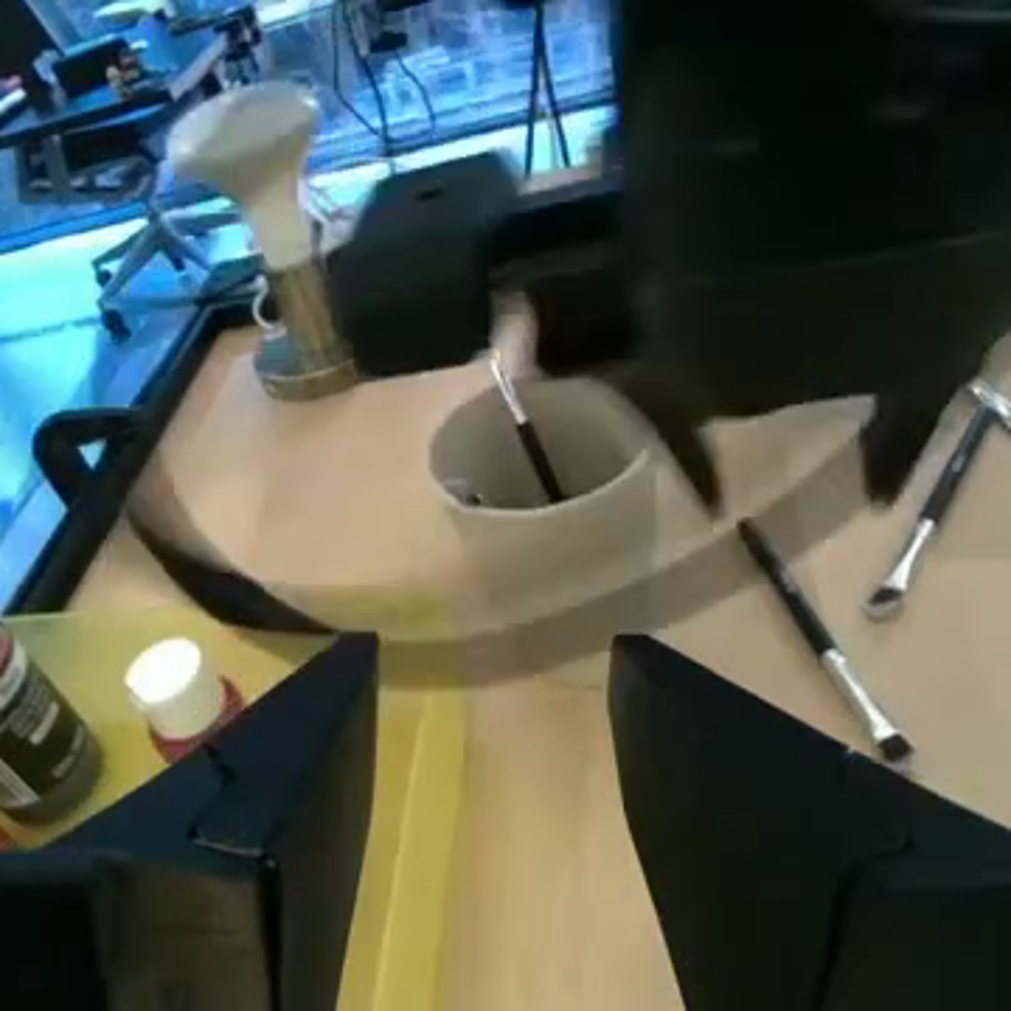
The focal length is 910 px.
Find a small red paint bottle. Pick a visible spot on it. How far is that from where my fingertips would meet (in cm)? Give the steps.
Where the fingertips would meet: at (491, 673), depth ~ 11.0 cm
Small red paint bottle: at (189, 700), depth ~ 29.7 cm
Forward = object depth - fingertip depth = 29.7 - 11.0 = 18.7 cm
Right of the fingertips ~ -8.1 cm
Down from the fingertips ~ 4.2 cm
Total distance = sqrt(forward**2 + right**2 + down**2) = sqrt(18.7**2 + (-8.1)**2 + 4.2**2) = 20.8 cm
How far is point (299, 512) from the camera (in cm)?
51.0
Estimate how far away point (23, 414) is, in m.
2.69
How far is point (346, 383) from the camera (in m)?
0.59
